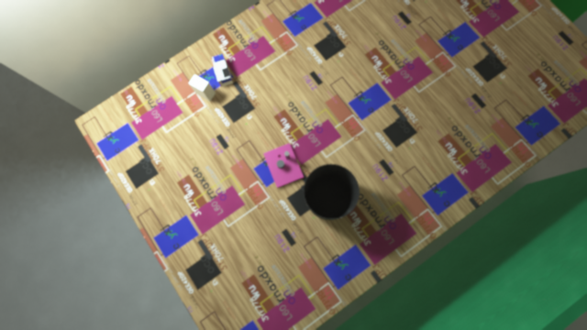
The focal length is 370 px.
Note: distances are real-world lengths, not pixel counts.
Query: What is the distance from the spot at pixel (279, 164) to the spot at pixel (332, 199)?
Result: approximately 15.0 cm
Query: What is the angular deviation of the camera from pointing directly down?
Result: approximately 13°
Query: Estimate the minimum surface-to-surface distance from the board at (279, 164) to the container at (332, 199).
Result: approximately 2.2 cm
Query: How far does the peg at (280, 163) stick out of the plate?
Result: approximately 2.0 cm
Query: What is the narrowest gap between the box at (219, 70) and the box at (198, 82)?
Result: approximately 2.1 cm
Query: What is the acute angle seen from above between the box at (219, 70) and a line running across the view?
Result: approximately 71°
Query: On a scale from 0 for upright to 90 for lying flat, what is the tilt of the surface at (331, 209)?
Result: approximately 90°
